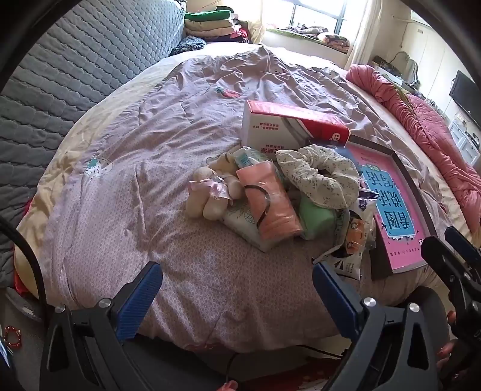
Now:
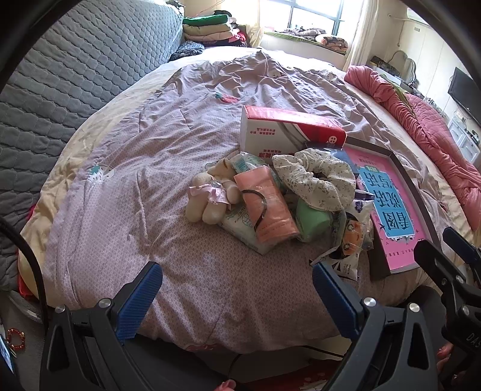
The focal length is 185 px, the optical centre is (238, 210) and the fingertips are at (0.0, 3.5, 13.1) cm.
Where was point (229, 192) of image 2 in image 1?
[231, 187]
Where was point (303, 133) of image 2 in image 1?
[307, 129]
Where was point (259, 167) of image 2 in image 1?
[262, 162]
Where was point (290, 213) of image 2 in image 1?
[294, 210]
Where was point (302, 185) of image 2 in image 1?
[307, 182]
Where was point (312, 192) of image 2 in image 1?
[317, 189]
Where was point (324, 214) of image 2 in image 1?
[328, 212]
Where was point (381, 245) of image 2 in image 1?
[383, 244]
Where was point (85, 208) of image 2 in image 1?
[82, 203]
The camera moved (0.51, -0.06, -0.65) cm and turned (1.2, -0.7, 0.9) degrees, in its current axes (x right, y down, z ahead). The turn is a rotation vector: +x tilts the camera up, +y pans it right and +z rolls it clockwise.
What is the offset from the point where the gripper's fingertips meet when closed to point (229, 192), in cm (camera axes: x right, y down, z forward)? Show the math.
Match in image 1: (231, 187)
Lens distortion: small
Corrected for the turn = (231, 187) rotated by (-1.2, 0.7, -0.9) degrees = (233, 191)
Parallax in x = 233 - 229 = 4 px, too small to triangulate
Depth by eye ≈ 22.5 cm
Right of the camera = (x - centre x) · depth / focal length = (229 - 238) · 22.5 / 185 = -1.1 cm
Down from the camera = (y - centre y) · depth / focal length = (192 - 210) · 22.5 / 185 = -2.2 cm
From the fingertips = (right, down, depth) - fingertips = (-1.1, -2.2, 22.5) - (0.0, 3.5, 13.1) = (-1.1, -5.7, 9.4) cm
Is that point where the fingertips would close? no
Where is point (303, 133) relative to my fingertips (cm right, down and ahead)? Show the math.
Match in image 1: (307, 129)
Lens distortion: too large to triangulate
Depth by eye ≈ 26.5 cm
Right of the camera ≈ 10.4 cm
Down from the camera ≈ -12.4 cm
From the fingertips = (right, down, depth) - fingertips = (10.4, -12.4, 26.5) - (0.0, 3.5, 13.1) = (10.4, -15.9, 13.4) cm
Is that point where the fingertips would close? no
